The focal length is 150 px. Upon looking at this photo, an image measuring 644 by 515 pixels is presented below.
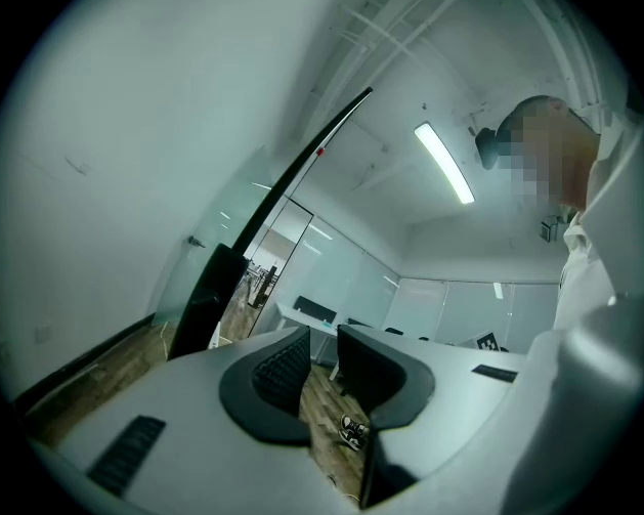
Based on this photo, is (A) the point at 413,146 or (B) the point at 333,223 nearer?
(A) the point at 413,146

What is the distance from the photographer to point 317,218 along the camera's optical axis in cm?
280.4

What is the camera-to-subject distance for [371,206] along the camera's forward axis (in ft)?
10.622

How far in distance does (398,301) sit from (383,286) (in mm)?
519

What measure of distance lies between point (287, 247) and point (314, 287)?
865 mm

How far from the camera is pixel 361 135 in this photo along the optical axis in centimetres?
210.1

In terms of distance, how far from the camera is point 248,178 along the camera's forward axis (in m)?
1.781

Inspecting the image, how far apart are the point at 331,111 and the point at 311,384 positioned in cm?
402.0

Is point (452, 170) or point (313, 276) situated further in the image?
point (313, 276)

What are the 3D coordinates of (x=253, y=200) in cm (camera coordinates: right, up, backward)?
(-112.0, 93.3, -230.7)

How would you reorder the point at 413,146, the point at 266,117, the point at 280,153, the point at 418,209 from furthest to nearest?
the point at 418,209, the point at 280,153, the point at 413,146, the point at 266,117

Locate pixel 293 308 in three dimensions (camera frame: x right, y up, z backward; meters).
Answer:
(-0.473, -0.850, -2.475)

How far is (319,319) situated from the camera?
8.679 feet

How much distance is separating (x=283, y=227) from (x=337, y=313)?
6.123 feet

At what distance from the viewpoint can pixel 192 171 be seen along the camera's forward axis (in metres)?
0.845

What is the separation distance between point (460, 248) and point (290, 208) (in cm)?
341.7

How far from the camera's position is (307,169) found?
2.599 m

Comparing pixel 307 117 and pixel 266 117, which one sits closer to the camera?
pixel 266 117

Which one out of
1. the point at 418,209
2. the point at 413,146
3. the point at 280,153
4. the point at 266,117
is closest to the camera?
the point at 266,117

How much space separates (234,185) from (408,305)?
3699 mm

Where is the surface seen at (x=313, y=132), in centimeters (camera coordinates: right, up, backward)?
(-13.7, 209.8, -215.8)

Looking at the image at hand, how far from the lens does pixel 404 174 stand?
2.425 m

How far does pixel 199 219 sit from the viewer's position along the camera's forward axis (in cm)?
124.5
